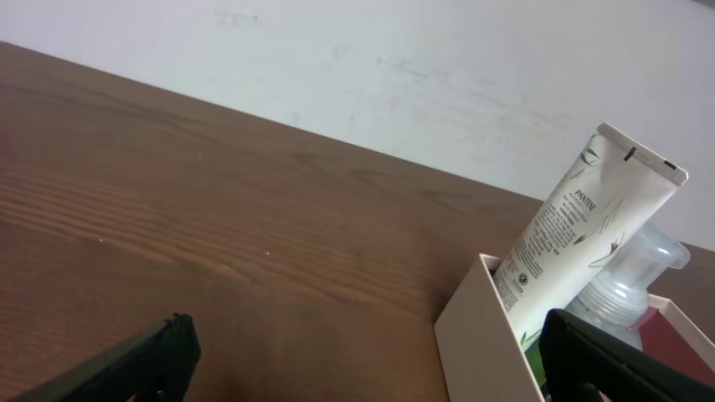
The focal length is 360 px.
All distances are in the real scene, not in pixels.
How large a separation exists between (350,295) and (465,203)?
30.0cm

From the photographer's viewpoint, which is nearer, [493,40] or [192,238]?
[192,238]

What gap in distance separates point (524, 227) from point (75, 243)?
0.555 metres

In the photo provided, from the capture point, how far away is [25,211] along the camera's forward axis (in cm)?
30.4

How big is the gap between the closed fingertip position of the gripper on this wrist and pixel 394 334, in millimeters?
236

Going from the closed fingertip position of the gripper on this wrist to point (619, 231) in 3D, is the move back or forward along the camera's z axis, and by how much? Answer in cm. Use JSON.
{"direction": "forward", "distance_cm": 10.6}

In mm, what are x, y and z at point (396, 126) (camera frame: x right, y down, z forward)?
(61, -126, 609)

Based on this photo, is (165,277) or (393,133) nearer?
(165,277)

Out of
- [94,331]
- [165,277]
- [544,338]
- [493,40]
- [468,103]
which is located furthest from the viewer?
[468,103]

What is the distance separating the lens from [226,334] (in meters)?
0.268

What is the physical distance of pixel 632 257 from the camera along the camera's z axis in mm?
224

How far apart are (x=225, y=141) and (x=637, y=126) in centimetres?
66.2

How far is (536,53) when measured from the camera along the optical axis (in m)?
0.545

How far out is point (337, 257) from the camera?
1.234ft

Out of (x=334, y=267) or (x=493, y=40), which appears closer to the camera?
(x=334, y=267)

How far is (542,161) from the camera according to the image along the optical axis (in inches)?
25.15

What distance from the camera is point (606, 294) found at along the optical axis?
0.767ft

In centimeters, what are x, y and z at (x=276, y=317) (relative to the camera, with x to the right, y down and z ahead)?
(-6.7, 9.4, 29.3)

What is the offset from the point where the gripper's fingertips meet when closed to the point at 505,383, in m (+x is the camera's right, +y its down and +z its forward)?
(0.092, 0.080, 0.130)

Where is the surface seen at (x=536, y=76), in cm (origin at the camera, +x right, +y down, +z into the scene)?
(27.6, -19.6, 56.2)

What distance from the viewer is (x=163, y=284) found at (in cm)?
28.6

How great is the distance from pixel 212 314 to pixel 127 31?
1.614 feet

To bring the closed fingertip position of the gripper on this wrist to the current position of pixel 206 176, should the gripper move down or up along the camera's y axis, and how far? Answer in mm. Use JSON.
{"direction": "up", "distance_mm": 63}

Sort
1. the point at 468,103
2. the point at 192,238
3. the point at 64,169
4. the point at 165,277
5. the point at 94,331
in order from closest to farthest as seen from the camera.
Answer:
the point at 94,331 → the point at 165,277 → the point at 192,238 → the point at 64,169 → the point at 468,103

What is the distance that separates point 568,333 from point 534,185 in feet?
2.118

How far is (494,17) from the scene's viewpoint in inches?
20.47

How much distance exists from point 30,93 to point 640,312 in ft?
2.220
